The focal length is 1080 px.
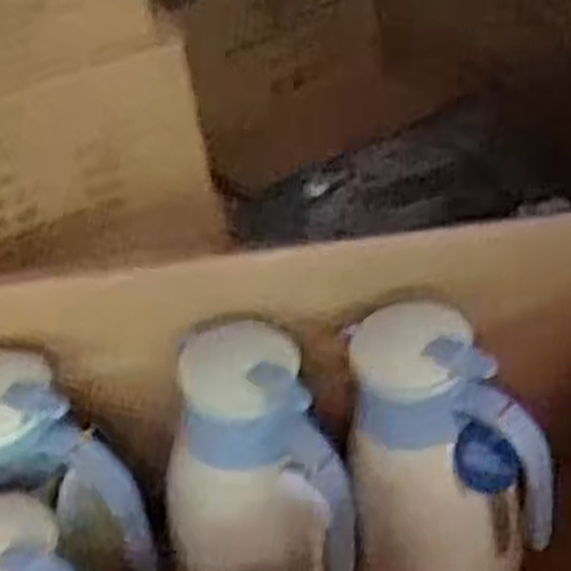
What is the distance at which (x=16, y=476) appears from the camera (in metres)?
0.78

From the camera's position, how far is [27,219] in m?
1.10

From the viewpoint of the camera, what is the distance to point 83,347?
90.2cm

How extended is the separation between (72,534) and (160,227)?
41.6cm

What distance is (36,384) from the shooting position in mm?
770

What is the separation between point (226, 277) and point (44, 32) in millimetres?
340

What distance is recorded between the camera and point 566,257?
0.86 metres

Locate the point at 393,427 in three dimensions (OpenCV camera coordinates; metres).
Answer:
(0.080, 0.104, 0.798)

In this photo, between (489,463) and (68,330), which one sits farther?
(68,330)

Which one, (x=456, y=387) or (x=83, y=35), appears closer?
(x=456, y=387)

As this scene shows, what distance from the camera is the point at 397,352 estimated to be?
80.4 centimetres

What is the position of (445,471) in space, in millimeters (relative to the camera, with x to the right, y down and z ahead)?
(117, 135, 791)

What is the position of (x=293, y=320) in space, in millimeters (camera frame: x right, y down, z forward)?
(6, 28, 871)

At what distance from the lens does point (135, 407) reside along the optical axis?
3.044 feet

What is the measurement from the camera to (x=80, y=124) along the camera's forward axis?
108.3cm

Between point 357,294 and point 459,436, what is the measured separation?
0.15m

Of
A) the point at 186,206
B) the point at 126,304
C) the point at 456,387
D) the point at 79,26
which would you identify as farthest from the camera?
the point at 186,206

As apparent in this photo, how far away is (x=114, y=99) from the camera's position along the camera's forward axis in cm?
108.8

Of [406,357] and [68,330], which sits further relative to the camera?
[68,330]

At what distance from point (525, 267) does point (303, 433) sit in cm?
23.9

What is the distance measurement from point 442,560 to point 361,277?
23.2cm

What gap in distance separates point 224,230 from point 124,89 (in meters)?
0.20

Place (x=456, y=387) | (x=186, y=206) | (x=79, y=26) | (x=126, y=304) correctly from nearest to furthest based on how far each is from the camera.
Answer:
(x=456, y=387), (x=126, y=304), (x=79, y=26), (x=186, y=206)
